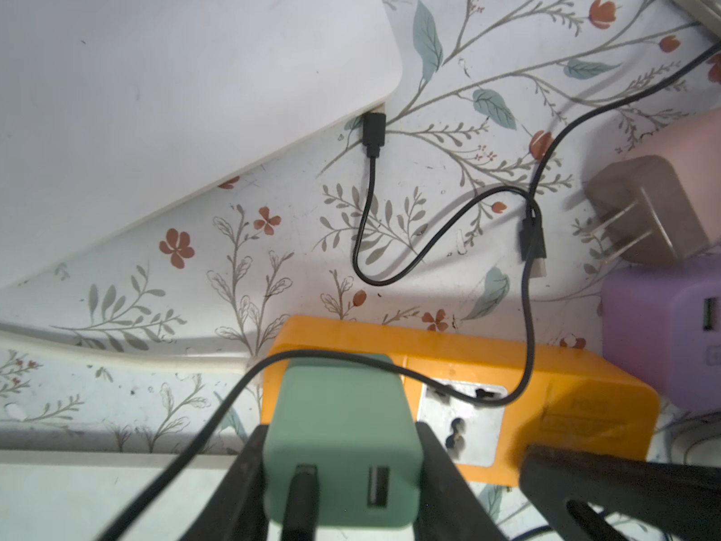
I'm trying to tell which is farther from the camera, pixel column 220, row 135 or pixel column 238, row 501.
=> Depth comparison of pixel column 220, row 135 and pixel column 238, row 501: the farther is pixel column 220, row 135.
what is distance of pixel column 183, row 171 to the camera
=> Measured from the camera, pixel column 183, row 171 is 11.8 cm away.
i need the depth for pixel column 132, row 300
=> Pixel column 132, row 300 sits 14.0 cm from the camera.
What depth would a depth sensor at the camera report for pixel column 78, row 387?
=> Pixel column 78, row 387 appears at a camera distance of 14.7 cm.
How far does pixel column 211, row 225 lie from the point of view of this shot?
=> Relative to the camera, pixel column 211, row 225 sits at a depth of 13.4 cm.
